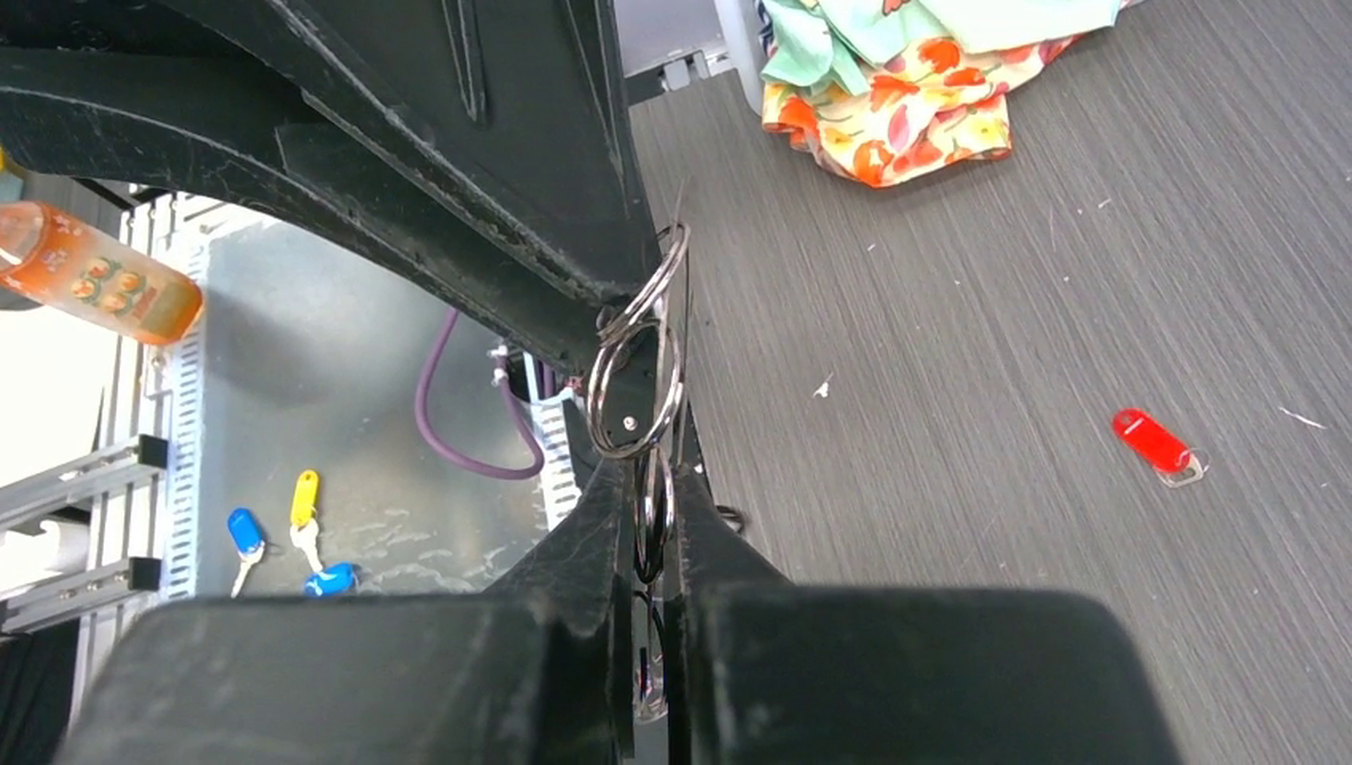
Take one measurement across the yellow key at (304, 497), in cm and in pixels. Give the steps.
Physical size ≈ 4.8 cm
Edge pixels: (301, 525), (308, 470)
Apparent size = √((308 − 301)² + (525 − 470)²) = 55 px
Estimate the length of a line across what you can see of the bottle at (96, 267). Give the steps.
Physical size ≈ 7.4 cm
Edge pixels: (76, 315), (110, 238)
Apparent size = √((110 − 76)² + (315 − 238)²) = 84 px
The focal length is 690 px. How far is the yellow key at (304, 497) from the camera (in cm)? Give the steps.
Depth = focal length × physical size / apparent size = 690 × 4.8 / 55 = 60.2 cm
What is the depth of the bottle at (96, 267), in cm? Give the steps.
Depth = focal length × physical size / apparent size = 690 × 7.4 / 84 = 60.8 cm
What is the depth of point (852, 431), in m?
0.496
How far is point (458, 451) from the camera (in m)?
0.574
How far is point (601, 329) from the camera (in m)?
0.120
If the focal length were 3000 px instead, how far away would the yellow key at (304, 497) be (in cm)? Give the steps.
Depth = focal length × physical size / apparent size = 3000 × 4.8 / 55 = 261.8 cm
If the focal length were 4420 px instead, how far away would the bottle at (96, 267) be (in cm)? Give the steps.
Depth = focal length × physical size / apparent size = 4420 × 7.4 / 84 = 389.4 cm
